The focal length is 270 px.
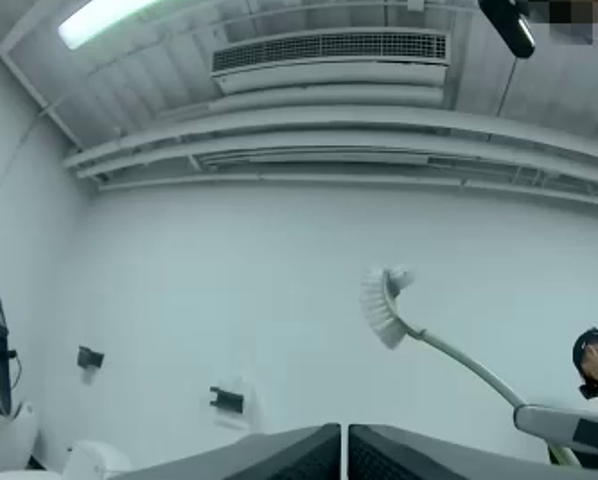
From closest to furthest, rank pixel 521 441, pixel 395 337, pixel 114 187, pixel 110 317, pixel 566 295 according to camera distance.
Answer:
pixel 395 337, pixel 521 441, pixel 566 295, pixel 110 317, pixel 114 187

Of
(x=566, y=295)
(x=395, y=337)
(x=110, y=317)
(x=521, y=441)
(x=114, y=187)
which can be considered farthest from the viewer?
(x=114, y=187)

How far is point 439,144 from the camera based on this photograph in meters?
1.406

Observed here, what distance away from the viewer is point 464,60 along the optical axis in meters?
1.282

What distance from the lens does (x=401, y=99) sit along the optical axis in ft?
4.464

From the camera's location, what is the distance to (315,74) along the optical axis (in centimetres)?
143.3

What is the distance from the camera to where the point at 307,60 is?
1.331 m

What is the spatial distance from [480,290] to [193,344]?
1.656m

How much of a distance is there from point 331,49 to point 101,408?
2467 mm

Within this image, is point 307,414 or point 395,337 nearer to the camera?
point 395,337

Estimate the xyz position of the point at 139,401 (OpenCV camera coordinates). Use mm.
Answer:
(-992, 909, 1344)

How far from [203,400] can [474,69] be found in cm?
241.1

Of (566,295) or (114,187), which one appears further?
(114,187)

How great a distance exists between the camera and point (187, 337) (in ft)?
4.910

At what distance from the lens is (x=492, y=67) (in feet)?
4.072

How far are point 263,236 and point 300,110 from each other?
0.788 meters

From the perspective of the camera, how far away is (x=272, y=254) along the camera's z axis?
5.487 feet

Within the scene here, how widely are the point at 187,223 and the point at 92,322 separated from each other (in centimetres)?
102.9

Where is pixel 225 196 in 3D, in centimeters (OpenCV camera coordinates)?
(-55.5, -33.1, 207.3)

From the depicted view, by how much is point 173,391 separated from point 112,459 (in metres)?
0.489

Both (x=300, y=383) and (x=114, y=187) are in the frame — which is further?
(x=114, y=187)

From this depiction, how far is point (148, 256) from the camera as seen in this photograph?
6.362 feet

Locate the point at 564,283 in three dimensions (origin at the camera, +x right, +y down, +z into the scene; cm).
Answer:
(155.1, 18.6, 112.6)
